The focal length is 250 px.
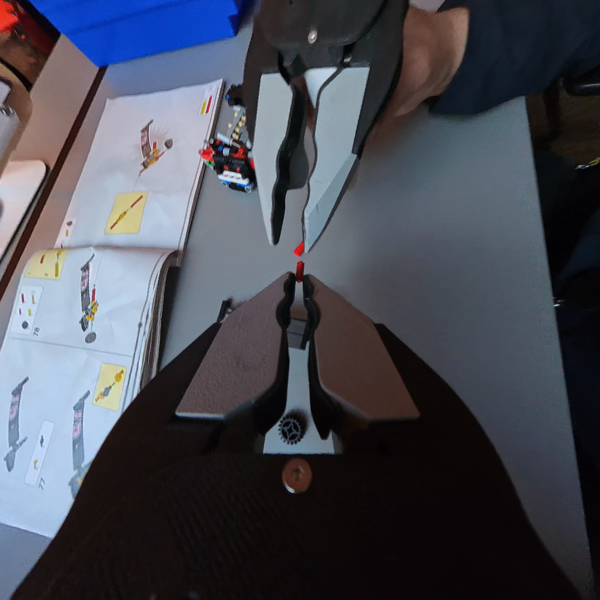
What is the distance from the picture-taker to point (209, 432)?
61 mm

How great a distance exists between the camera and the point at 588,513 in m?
0.22

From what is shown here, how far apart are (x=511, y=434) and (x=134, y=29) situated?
0.65 m

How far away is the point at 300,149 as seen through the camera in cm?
18.9

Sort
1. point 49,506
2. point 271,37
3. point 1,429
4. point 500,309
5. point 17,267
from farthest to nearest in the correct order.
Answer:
point 17,267
point 1,429
point 49,506
point 500,309
point 271,37

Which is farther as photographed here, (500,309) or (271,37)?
(500,309)

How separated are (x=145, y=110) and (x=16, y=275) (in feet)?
0.93

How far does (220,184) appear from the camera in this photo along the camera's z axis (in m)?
0.29

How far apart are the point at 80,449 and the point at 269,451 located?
17.7 cm

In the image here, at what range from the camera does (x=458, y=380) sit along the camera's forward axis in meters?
0.18

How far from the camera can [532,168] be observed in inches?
8.43

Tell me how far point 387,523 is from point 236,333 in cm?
6.6

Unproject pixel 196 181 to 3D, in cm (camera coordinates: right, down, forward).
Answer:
(-12.1, -13.9, 29.5)

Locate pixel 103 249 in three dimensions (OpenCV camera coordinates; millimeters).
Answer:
(-218, -56, 280)

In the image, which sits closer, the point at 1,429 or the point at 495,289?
the point at 495,289

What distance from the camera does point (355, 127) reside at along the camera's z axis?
138 millimetres

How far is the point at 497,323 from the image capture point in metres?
0.19
